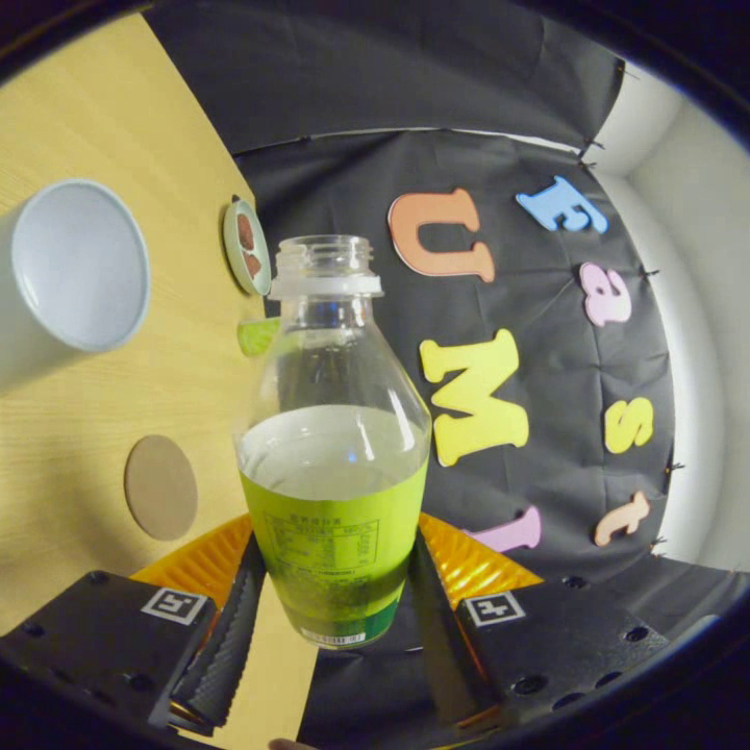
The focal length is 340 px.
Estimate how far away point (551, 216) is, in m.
0.78
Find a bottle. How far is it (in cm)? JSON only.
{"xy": [334, 430], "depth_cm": 8.8}
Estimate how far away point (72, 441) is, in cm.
17.7
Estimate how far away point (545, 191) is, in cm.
77.6
